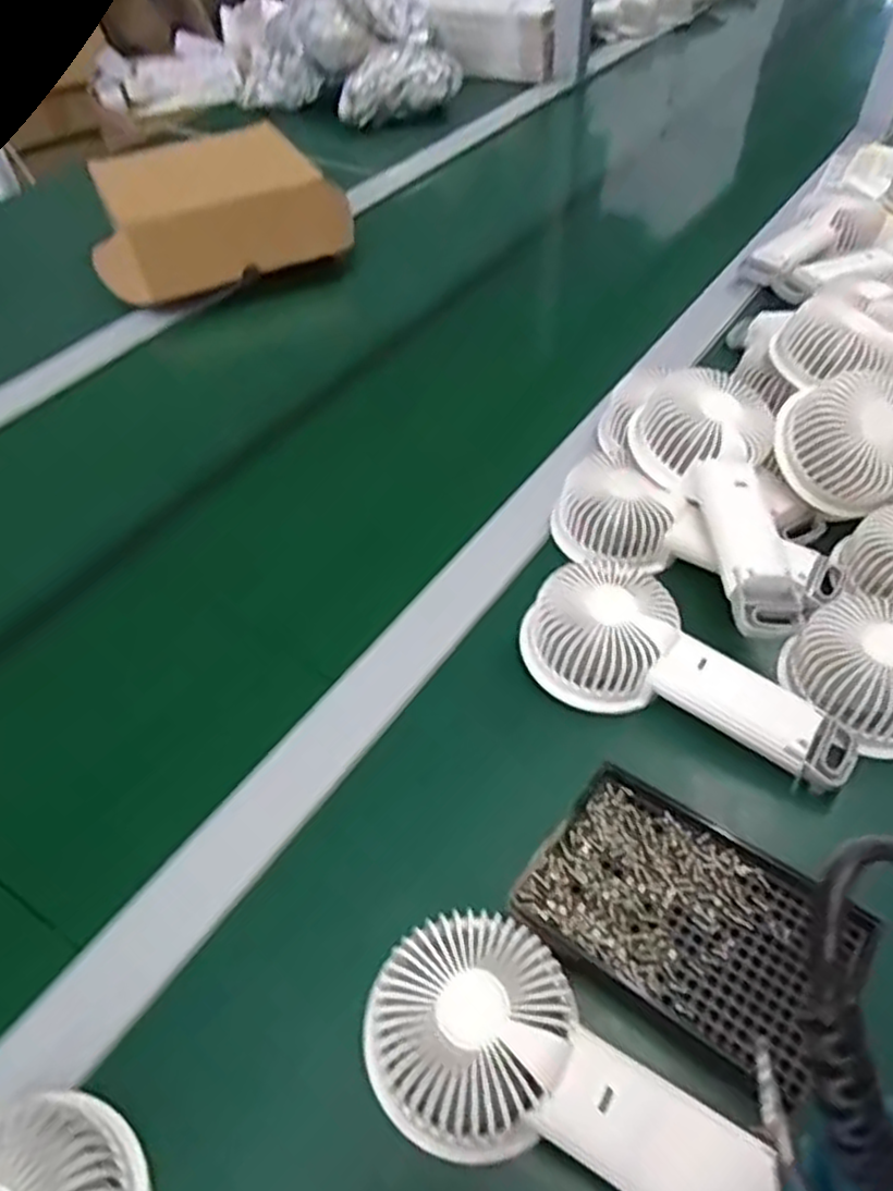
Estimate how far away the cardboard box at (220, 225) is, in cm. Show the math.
Opposite edges: (92, 264), (349, 203)
True size ~ 26.4 cm
Apparent size = sqrt((349 - 92)**2 + (264 - 203)**2) = 264 px
Focal length ~ 770 px
Distance = focal length * true size / apparent size = 770 * 26.4 / 264 = 77.0 cm
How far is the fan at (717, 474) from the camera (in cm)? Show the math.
Opposite edges: (656, 384), (803, 622)
True size ~ 17.2 cm
Apparent size = sqrt((803 - 656)**2 + (622 - 384)**2) = 280 px
Distance = focal length * true size / apparent size = 770 * 17.2 / 280 = 47.3 cm
